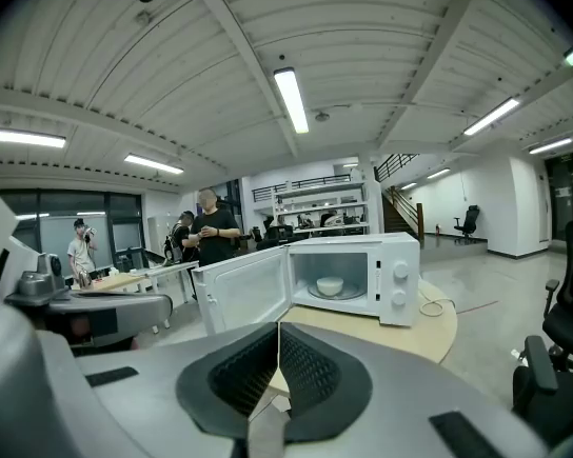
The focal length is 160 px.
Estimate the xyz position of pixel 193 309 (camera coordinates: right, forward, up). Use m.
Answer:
(-1.601, 2.300, -1.359)

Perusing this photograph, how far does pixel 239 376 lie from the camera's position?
58 mm

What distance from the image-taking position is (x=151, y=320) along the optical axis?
0.105 meters

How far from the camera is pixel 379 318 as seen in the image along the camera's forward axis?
40.7 cm

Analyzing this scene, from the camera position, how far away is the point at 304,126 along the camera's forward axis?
2195 mm

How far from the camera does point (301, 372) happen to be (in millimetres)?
71

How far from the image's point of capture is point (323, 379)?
0.056 metres

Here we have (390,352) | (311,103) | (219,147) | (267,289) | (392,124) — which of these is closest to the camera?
(390,352)

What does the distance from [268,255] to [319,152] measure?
12.292 feet

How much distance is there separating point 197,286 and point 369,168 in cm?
390.8

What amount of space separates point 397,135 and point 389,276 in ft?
12.976

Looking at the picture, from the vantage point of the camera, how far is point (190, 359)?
0.151 feet

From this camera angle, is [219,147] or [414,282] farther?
[219,147]

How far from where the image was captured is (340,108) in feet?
6.532

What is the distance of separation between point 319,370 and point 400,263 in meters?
0.414

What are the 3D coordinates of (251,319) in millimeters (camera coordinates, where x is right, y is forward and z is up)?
(-103, 421, -266)

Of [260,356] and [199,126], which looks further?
[199,126]

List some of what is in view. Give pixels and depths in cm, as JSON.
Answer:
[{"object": "bowl", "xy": [329, 284], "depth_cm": 56.9}]
